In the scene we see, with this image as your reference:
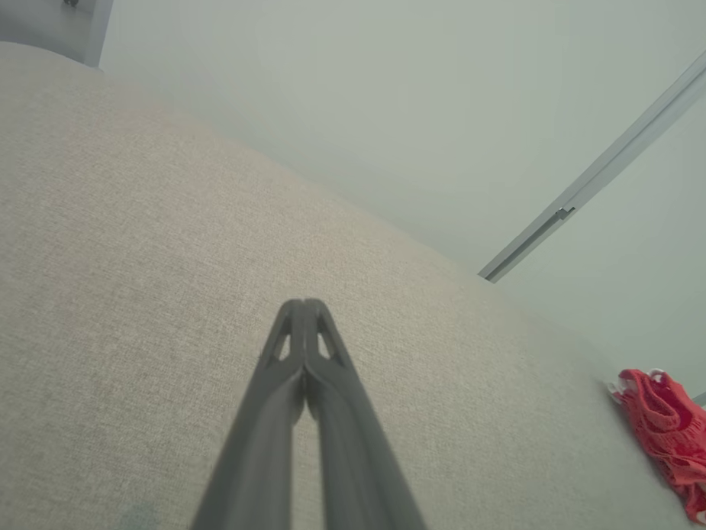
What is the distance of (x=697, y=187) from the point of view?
92.7 centimetres

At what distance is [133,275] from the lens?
222 millimetres

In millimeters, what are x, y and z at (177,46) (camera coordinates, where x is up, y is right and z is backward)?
(415, -331, -684)

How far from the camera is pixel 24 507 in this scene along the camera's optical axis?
4.94 inches

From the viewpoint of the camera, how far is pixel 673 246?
3.325 feet

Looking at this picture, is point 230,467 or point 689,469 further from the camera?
point 689,469

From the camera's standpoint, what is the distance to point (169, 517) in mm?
154

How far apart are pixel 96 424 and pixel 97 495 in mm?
31

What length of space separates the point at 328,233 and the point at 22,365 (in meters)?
0.29

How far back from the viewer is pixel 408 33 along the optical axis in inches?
27.96

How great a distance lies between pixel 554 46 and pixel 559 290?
61.4cm

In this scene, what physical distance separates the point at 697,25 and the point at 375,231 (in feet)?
2.52

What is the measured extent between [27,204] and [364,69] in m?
0.66

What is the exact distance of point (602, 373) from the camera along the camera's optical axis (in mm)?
606

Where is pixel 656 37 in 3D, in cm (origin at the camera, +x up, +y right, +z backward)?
(42.3, 56.3, -74.4)

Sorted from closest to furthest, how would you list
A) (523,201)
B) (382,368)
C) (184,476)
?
(184,476) < (382,368) < (523,201)

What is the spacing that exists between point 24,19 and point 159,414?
2036mm

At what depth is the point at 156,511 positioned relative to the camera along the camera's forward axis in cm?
15.3

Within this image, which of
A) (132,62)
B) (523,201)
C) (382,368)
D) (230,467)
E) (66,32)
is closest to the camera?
(230,467)

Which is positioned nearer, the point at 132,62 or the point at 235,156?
the point at 235,156

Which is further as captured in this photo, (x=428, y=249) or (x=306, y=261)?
(x=428, y=249)

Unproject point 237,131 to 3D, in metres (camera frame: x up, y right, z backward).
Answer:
(0.280, -0.241, -0.776)

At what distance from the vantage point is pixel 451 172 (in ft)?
2.85
